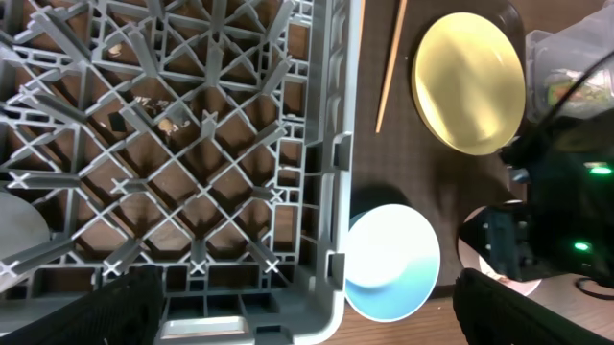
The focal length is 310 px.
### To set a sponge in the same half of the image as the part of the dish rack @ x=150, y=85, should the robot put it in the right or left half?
left

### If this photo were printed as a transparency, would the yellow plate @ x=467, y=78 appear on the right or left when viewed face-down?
left

